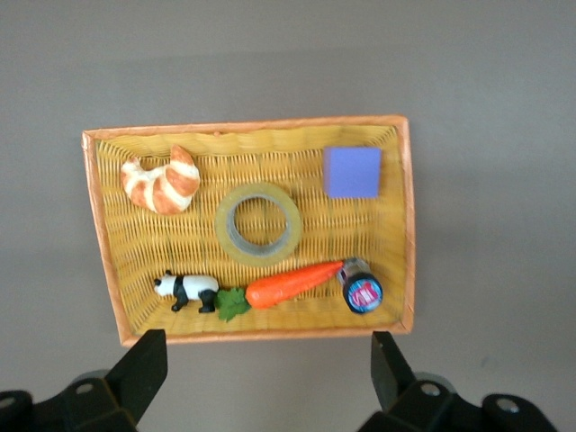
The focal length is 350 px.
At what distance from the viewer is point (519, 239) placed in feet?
1.674

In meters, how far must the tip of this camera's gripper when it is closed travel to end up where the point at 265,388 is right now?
0.435

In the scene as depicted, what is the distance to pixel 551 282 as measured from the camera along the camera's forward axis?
523 millimetres

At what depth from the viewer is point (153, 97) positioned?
0.465 meters

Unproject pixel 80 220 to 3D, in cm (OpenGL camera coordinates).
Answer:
(-29.9, -0.2, -49.3)

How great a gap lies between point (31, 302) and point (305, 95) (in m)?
0.499

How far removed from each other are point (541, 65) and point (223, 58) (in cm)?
42.6

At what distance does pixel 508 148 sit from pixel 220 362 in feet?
1.729

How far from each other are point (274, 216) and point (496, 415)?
415 mm

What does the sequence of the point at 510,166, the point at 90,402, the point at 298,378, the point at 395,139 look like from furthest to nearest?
the point at 298,378
the point at 510,166
the point at 395,139
the point at 90,402

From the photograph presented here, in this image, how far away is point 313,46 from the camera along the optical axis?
457 mm

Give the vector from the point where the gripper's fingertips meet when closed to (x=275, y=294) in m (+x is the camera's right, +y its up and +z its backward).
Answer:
(-0.010, -0.041, -0.318)

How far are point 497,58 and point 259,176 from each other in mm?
357

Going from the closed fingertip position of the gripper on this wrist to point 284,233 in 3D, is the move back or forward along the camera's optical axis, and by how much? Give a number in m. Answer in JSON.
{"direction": "forward", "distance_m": 0.315}

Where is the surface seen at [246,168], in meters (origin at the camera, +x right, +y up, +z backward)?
(-0.062, 0.071, -0.483)

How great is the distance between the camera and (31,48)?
0.451 meters

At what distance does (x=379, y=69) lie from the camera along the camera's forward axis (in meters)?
0.464

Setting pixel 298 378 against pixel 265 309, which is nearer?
pixel 265 309

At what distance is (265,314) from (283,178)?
0.192 m

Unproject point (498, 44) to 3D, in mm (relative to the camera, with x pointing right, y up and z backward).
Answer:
(276, 234, -461)

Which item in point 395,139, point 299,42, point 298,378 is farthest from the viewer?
point 298,378

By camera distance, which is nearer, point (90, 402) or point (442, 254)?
point (90, 402)

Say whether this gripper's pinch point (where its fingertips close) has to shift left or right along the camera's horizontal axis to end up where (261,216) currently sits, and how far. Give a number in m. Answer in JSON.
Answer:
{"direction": "left", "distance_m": 0.031}

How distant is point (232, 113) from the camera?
47.1 cm

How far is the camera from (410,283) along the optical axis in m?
0.451

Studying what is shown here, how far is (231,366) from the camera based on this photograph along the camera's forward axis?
0.540m

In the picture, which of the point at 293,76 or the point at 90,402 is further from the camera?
the point at 293,76
